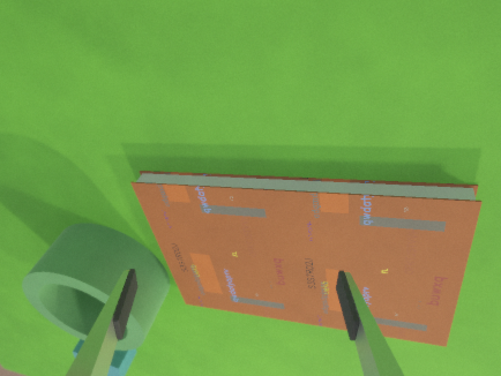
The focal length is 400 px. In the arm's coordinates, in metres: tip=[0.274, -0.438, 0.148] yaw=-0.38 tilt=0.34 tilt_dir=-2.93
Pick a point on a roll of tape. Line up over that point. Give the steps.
Roll of tape: pixel (96, 273)
Where the gripper would land: (277, 164)
Offset right in the picture ≈ -0.115 m
Offset up in the picture ≈ -0.098 m
Picture right, in the arm's axes = (cos(yaw), sin(yaw)) = (cos(-0.38), sin(-0.38)) = (0.929, -0.371)
Picture up, in the arm's axes = (-sin(yaw), cos(yaw)) = (0.371, 0.929)
Move = offset right * picture right + offset up * picture up = -0.115 * (0.929, -0.371) + (-0.098) * (0.371, 0.929) = (-0.143, -0.048) m
New position = tip + move = (0.274, -0.438) + (-0.143, -0.048) = (0.131, -0.486) m
Length of the move = sqrt((-0.143)^2 + (-0.048)^2) = 0.151 m
Lined up before moving (within 0.02 m)? 0.151 >= 0.02, so no
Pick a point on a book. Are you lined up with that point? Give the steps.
Book: pixel (312, 238)
Where the gripper would land: (277, 164)
Offset right in the picture ≈ 0.027 m
Offset up in the picture ≈ -0.040 m
Picture right, in the arm's axes = (cos(yaw), sin(yaw)) = (cos(-0.38), sin(-0.38)) = (0.929, -0.371)
Picture up, in the arm's axes = (-sin(yaw), cos(yaw)) = (0.371, 0.929)
Move = offset right * picture right + offset up * picture up = 0.027 * (0.929, -0.371) + (-0.040) * (0.371, 0.929) = (0.010, -0.047) m
New position = tip + move = (0.274, -0.438) + (0.010, -0.047) = (0.284, -0.485) m
Length of the move = sqrt(0.010^2 + (-0.047)^2) = 0.048 m
Lined up (within 0.02 m)? 0.048 >= 0.02, so no
